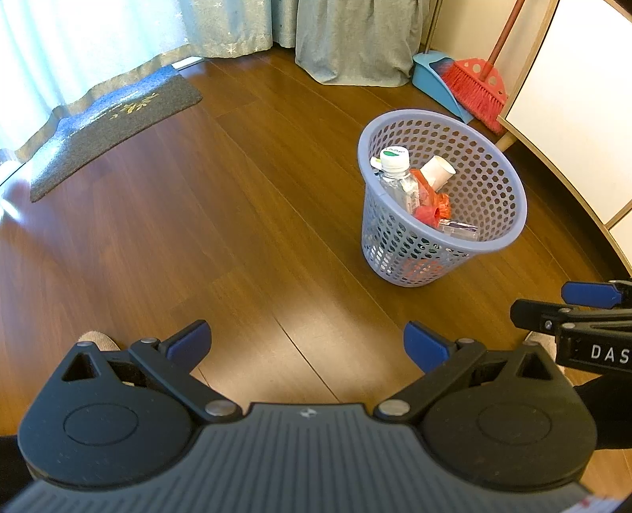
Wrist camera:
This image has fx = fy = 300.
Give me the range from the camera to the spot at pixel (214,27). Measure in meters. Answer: approx. 0.654 m
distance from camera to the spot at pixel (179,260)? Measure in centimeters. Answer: approx. 50.2 cm
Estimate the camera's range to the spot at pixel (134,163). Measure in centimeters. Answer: approx. 60.1 cm
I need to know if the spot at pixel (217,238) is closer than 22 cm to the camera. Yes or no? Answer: no
